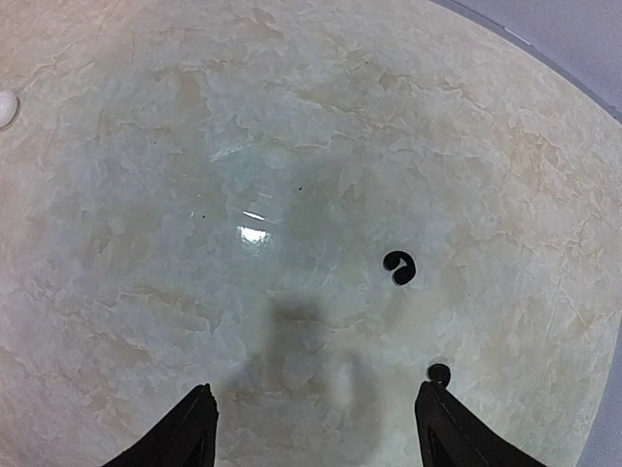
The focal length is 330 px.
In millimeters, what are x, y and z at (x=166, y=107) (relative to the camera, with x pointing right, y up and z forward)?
(-122, 104, 247)

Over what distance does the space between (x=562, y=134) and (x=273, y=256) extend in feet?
1.155

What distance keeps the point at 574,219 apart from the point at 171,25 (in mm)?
466

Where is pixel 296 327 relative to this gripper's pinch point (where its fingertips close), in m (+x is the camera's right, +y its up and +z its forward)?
(-0.013, -0.018, 0.146)

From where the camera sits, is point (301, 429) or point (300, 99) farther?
point (300, 99)

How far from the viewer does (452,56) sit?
291mm

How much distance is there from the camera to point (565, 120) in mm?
305

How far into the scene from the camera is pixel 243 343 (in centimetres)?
23.2

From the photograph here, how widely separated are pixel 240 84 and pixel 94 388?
0.929 ft

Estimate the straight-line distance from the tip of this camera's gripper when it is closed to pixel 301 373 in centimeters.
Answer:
15.2

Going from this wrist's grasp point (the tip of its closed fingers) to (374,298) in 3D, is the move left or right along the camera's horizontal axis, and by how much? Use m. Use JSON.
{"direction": "right", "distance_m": 0.047}

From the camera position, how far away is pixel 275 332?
0.236 metres

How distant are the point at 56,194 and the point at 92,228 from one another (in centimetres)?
5.2

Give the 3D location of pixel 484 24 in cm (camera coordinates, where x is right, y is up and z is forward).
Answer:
(20.8, 25.1, 31.0)

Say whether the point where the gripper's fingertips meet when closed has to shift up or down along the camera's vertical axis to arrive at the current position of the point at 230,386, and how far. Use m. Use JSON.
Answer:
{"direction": "down", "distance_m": 0.064}

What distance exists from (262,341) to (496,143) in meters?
0.278

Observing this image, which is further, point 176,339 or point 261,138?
point 261,138

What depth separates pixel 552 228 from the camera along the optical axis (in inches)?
11.09

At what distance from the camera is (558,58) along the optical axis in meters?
0.327

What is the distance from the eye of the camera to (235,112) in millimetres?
254

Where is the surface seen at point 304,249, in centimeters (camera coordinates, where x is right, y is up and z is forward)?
(-0.6, -1.3, 24.7)

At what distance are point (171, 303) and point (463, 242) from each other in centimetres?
24.1

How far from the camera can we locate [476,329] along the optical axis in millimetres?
257

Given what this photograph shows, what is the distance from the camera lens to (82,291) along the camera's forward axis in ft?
0.721

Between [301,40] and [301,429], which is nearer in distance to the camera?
[301,429]
